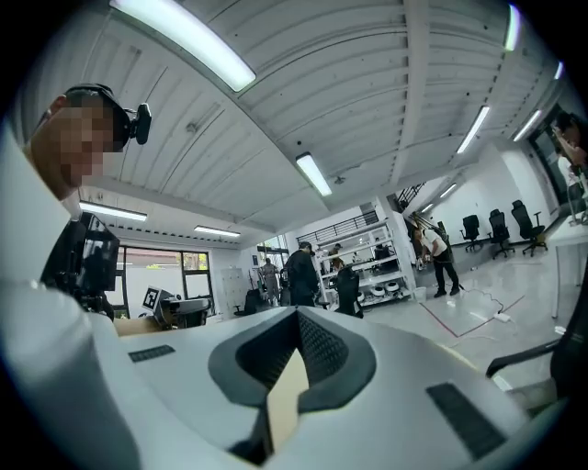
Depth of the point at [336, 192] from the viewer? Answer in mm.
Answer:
3220
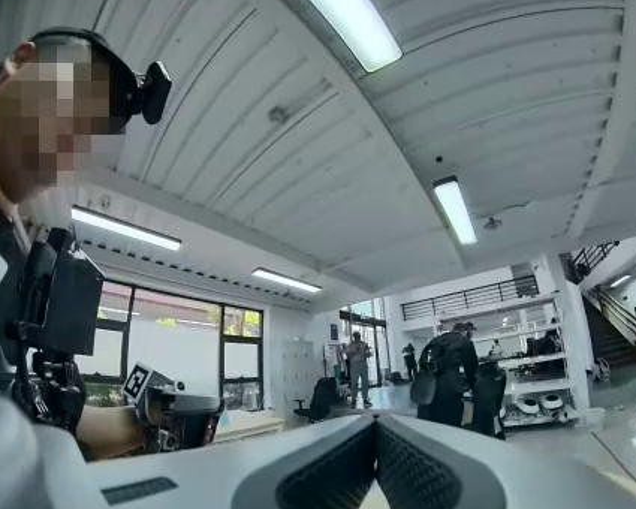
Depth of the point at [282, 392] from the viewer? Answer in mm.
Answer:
3897
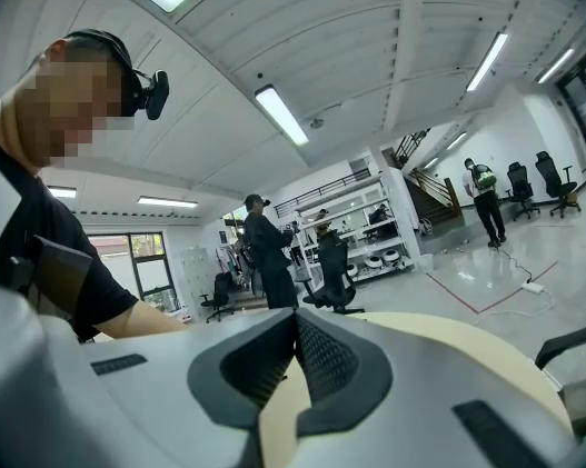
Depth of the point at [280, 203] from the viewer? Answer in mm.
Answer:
7037
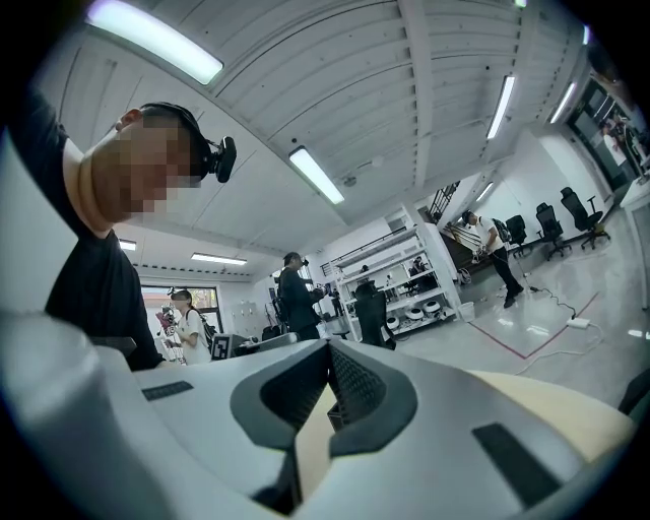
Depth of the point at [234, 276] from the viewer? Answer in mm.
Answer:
4521
